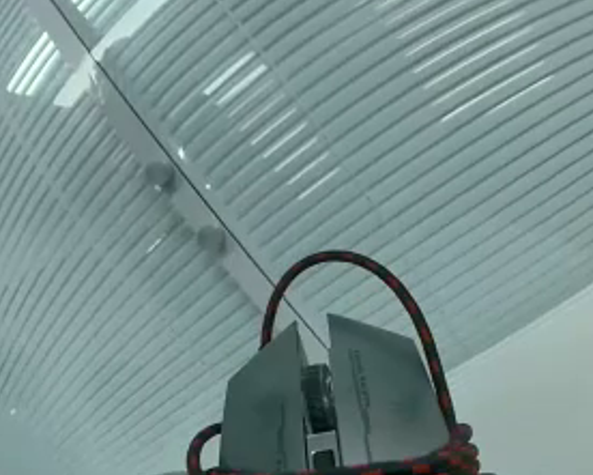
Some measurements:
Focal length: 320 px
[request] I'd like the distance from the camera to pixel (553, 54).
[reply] around 34.6 cm
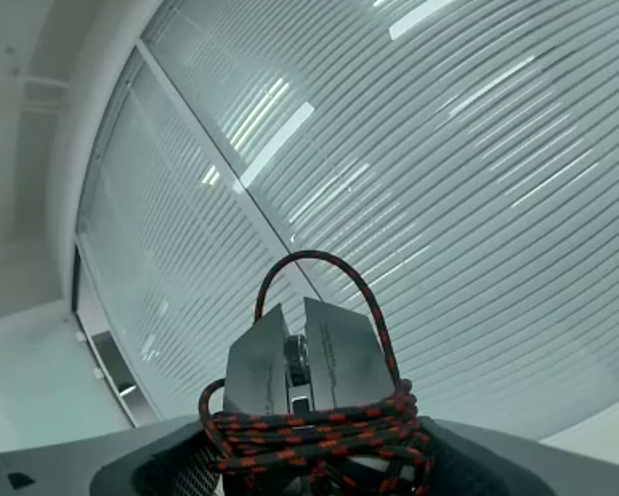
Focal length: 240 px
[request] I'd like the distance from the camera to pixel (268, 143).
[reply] around 54.9 cm
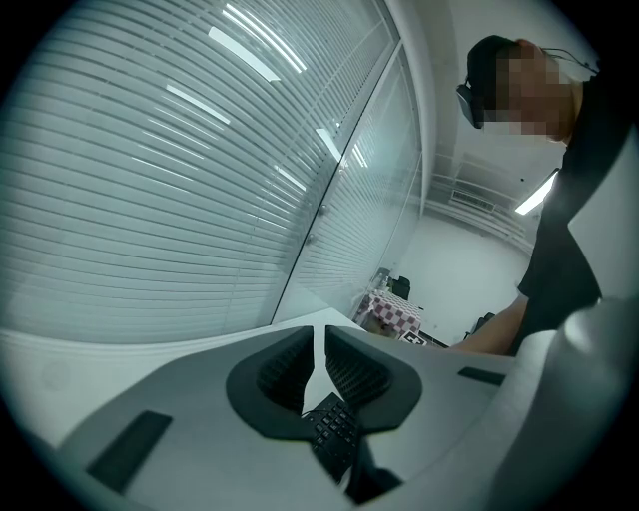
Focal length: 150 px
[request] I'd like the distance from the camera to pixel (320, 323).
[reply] around 65.3 cm
